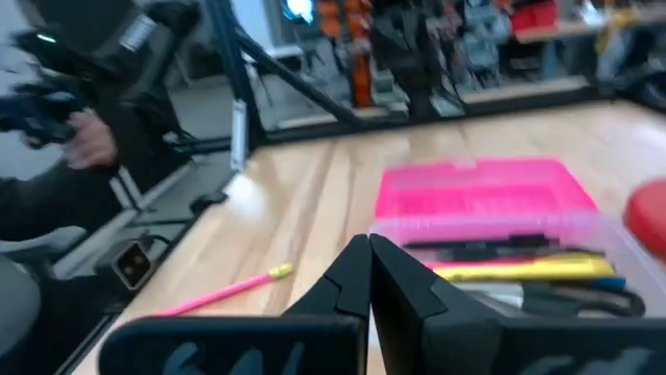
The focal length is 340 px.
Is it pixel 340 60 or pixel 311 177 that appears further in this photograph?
pixel 311 177

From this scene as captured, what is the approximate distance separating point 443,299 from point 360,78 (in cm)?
225.7

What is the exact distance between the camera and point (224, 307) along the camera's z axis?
0.337 meters

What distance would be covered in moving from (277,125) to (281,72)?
143 millimetres

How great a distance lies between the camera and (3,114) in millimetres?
387

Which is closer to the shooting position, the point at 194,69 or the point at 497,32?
the point at 497,32

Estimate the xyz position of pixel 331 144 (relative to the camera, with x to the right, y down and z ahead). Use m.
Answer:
(-0.007, -0.091, 0.689)

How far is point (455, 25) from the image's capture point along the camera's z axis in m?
0.451

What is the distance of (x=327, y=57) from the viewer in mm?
2478

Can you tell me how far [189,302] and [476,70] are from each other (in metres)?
2.108

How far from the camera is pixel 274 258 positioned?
0.391m

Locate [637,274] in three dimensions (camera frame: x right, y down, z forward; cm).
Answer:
(23.3, 6.6, 25.7)

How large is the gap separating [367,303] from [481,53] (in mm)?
2180

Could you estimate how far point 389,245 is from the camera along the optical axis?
9.4 cm

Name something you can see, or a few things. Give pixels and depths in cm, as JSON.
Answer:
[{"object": "yellow pencil", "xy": [520, 270], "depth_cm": 27.8}, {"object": "dark pen", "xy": [489, 247], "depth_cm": 31.1}]

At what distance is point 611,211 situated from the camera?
0.350 meters

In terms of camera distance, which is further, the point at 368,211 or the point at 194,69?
the point at 194,69

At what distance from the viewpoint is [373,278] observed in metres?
0.084
